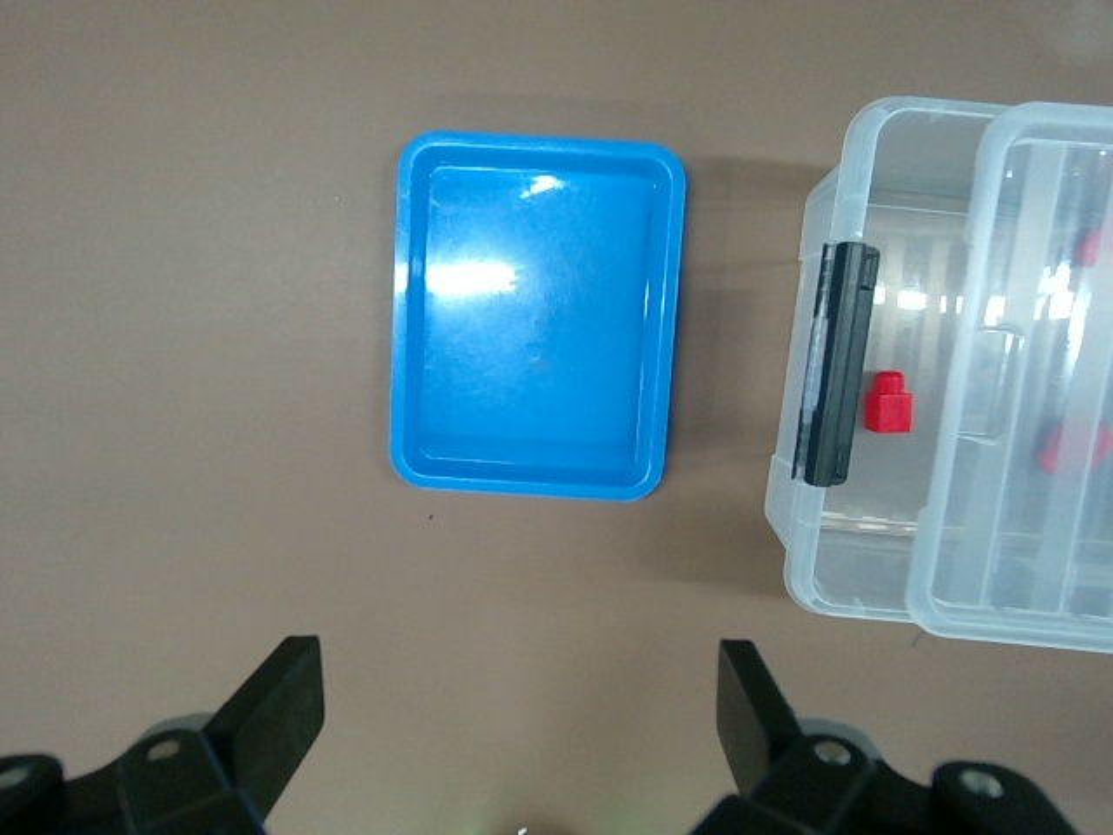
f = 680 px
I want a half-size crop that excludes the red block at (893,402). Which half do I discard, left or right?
right
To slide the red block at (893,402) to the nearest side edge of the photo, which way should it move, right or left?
right
